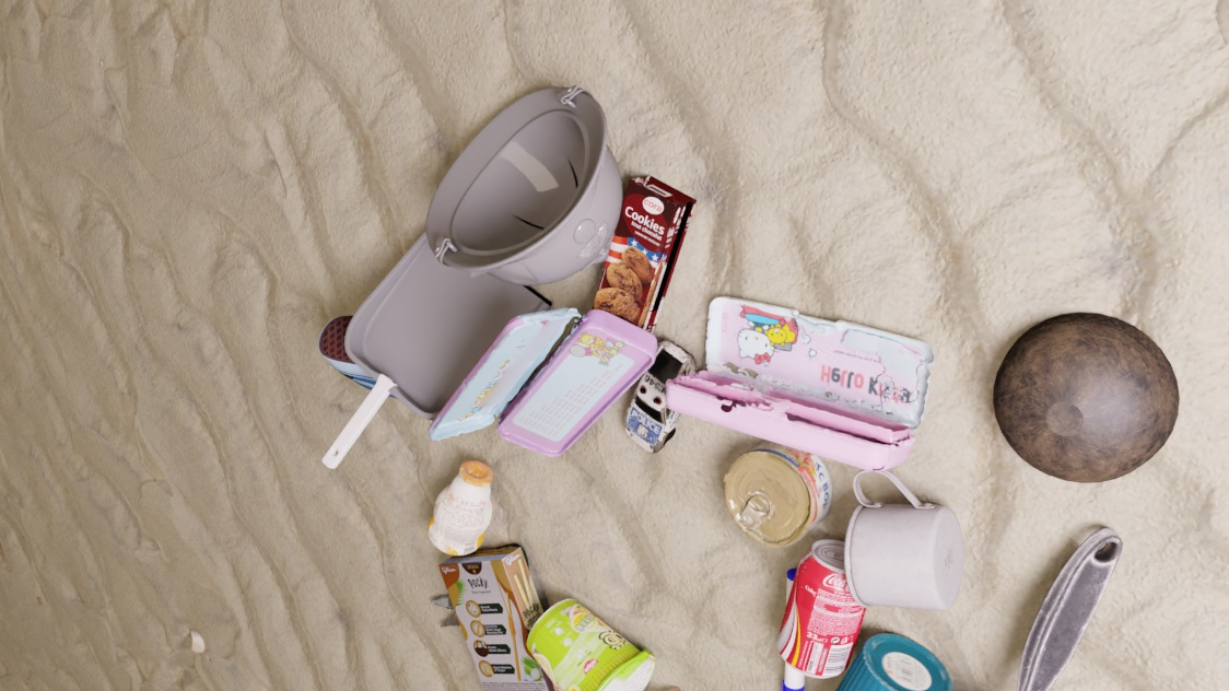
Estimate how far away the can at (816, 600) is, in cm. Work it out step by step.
Endpoints: (835, 539), (812, 677)
Physical span ~ 11.8 cm
Apparent span = sqrt((835 - 812)**2 + (677 - 539)**2) = 140 px
Focal length ~ 1000 px
Distance = focal length * physical span / apparent span = 1000 * 11.8 / 140 = 84.3 cm
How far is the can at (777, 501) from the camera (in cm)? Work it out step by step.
Endpoints: (723, 494), (832, 494)
Physical span ~ 9.3 cm
Apparent span = 832 - 723 = 109 px
Distance = focal length * physical span / apparent span = 1000 * 9.3 / 109 = 85.3 cm
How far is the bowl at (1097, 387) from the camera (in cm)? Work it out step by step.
Endpoints: (992, 397), (1179, 397)
Physical span ~ 12.8 cm
Apparent span = 1179 - 992 = 187 px
Distance = focal length * physical span / apparent span = 1000 * 12.8 / 187 = 68.4 cm
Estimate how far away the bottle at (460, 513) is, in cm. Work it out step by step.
Endpoints: (478, 460), (451, 556)
Physical span ~ 10.8 cm
Apparent span = sqrt((478 - 451)**2 + (556 - 460)**2) = 100 px
Distance = focal length * physical span / apparent span = 1000 * 10.8 / 100 = 108.0 cm
